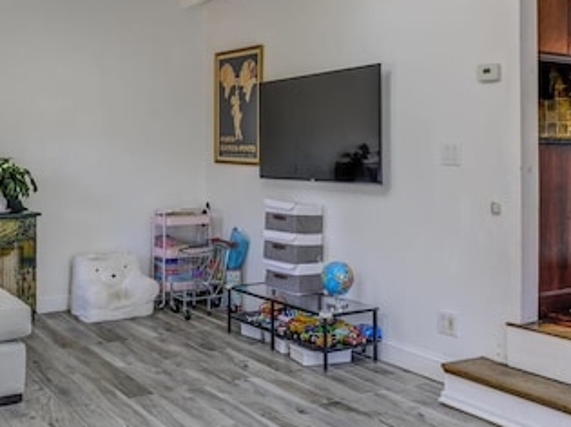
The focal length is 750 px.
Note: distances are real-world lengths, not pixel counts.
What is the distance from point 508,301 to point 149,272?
3076 mm

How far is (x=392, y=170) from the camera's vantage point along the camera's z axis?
4383 millimetres

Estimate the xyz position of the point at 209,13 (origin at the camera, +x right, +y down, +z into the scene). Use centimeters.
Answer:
(-61, -163, 600)

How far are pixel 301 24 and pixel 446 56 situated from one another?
4.29ft

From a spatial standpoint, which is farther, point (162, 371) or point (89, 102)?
point (89, 102)

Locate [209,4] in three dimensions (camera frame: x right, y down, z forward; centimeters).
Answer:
(-61, -169, 597)

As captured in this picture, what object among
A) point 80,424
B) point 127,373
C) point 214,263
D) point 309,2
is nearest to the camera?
point 80,424

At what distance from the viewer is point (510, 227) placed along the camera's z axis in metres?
3.76

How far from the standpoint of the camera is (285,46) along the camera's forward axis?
17.0ft

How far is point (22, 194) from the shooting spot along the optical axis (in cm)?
513

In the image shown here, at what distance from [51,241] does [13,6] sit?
1789 mm

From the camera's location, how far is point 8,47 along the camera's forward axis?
17.3 ft

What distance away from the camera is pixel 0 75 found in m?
5.28

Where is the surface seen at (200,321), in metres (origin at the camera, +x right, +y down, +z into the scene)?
(-0.61, 0.77, 5.40)

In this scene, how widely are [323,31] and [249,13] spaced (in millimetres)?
930

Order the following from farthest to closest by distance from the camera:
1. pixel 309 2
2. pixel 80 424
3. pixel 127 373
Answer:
pixel 309 2, pixel 127 373, pixel 80 424

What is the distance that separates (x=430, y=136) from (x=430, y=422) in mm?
1466

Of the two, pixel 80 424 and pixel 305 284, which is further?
pixel 305 284

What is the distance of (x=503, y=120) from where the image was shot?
147 inches

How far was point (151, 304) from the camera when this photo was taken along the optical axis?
18.1ft

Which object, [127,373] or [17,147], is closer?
[127,373]

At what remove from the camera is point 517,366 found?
146 inches

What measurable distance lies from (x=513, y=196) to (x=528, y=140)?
270 mm
